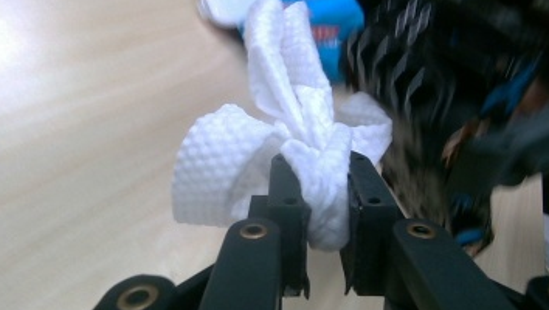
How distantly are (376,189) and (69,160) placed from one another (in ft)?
0.63

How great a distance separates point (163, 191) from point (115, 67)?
0.392 ft

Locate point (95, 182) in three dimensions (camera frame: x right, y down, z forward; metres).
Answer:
(-0.106, 0.016, 0.202)

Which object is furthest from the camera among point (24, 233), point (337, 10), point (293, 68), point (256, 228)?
point (337, 10)

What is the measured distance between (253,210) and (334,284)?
0.503 feet

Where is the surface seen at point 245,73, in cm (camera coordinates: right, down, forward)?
(-2.7, -7.7, 32.1)

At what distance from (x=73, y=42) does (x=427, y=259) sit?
0.30m

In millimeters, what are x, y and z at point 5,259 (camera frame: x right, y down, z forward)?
(-127, 50, 162)

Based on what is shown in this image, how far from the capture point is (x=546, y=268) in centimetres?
30.3

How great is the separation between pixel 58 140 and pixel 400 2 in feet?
0.68

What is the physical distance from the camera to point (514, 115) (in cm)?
10.3

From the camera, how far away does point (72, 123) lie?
221 mm

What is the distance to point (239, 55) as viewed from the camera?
0.34 metres

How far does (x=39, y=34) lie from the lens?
260mm

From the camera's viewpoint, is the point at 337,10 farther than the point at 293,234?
Yes

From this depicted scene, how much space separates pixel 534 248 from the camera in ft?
1.03

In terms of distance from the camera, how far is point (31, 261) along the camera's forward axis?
165mm

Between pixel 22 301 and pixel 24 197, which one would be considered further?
pixel 24 197

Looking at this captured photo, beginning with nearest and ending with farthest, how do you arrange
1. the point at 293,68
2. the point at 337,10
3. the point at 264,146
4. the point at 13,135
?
the point at 264,146, the point at 293,68, the point at 13,135, the point at 337,10

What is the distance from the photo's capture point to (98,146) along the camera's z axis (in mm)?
217

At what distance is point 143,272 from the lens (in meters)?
0.18

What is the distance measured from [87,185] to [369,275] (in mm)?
178

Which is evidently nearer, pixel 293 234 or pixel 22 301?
pixel 293 234
